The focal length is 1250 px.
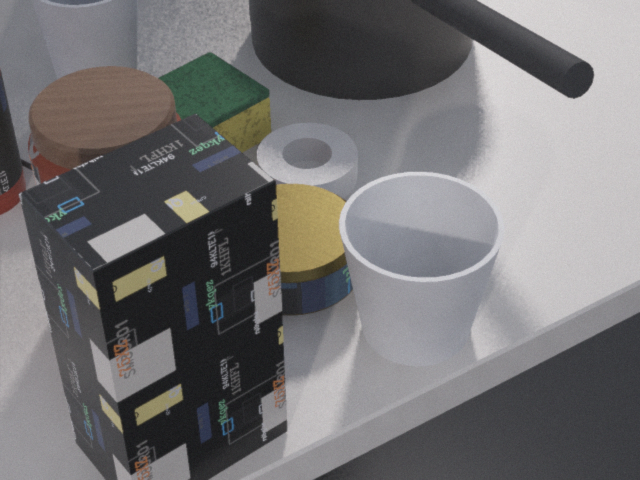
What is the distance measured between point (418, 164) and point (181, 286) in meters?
0.32

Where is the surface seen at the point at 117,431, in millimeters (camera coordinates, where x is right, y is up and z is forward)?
(-94, -88, 579)

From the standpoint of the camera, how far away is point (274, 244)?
568 millimetres

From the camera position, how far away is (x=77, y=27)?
80.2cm

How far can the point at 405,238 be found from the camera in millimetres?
715

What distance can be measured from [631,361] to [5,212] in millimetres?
1284

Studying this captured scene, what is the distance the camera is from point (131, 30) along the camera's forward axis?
0.83 m

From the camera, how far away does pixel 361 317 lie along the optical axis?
2.275 ft

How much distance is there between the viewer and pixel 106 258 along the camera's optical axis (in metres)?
0.51

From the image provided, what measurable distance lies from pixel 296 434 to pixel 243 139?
240 mm

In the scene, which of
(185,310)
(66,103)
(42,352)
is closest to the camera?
(185,310)

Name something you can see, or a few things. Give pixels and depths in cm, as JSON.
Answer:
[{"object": "box", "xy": [164, 303], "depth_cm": 54.2}]

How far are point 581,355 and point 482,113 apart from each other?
1089 millimetres

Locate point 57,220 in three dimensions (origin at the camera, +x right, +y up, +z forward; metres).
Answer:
(-0.110, 0.008, 0.526)

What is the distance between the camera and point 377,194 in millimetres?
692

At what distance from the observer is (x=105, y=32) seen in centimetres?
81.1

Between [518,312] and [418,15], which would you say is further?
[418,15]

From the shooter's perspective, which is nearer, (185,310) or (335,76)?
(185,310)
